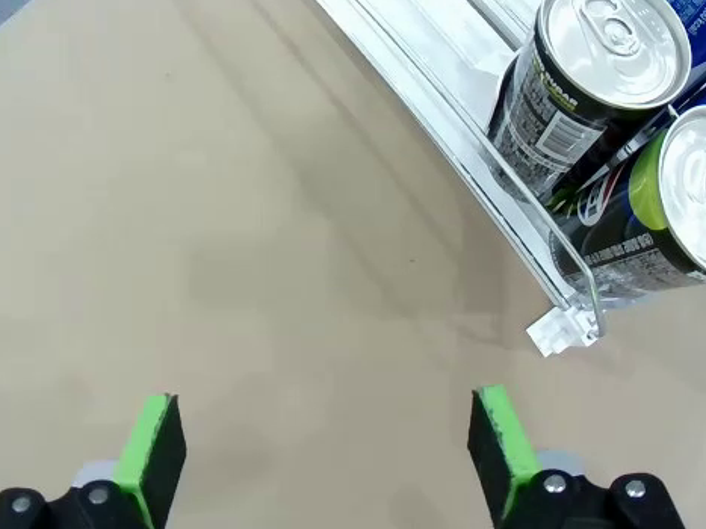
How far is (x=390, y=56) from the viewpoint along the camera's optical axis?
0.895 feet

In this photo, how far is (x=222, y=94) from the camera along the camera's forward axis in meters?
0.283

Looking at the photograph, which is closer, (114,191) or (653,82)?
(653,82)

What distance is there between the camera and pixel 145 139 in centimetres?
28.3

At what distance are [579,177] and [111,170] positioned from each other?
241mm

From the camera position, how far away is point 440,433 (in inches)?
10.05

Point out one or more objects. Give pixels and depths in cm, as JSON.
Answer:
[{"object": "dispenser", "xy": [416, 0], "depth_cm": 27.5}, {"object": "bare table", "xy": [144, 167], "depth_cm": 28.1}]

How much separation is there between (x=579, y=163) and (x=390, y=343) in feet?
0.408

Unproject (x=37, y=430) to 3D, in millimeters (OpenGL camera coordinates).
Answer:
(-180, -99, -268)

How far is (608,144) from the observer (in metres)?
0.167

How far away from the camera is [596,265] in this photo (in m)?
0.193

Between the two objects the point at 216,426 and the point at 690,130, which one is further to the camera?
the point at 216,426

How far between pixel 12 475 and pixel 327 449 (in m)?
0.194

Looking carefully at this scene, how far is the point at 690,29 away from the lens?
16.1 cm

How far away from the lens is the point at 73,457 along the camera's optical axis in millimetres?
265

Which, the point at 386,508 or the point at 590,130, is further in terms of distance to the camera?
the point at 386,508

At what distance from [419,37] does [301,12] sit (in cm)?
6.9

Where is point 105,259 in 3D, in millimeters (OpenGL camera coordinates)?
(-135, 2, -277)
